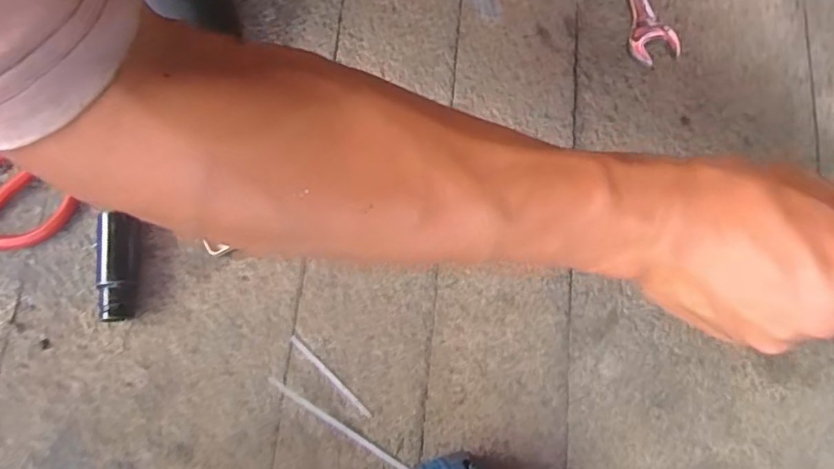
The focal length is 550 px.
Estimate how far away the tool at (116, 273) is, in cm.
39.2
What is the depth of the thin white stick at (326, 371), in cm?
38.9
